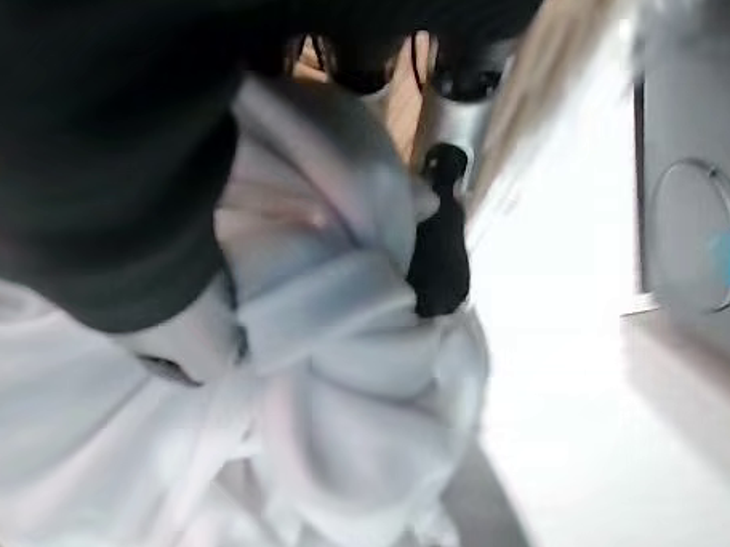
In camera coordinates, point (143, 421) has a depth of 12.5 centimetres.
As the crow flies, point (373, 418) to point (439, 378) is 2.3 centimetres.
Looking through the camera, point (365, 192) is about 12.3 centimetres away.
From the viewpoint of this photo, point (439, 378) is 13.9 centimetres away.
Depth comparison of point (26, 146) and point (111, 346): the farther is point (111, 346).
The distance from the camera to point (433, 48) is 12.0 centimetres.
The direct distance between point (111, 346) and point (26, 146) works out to 7.3 centimetres.
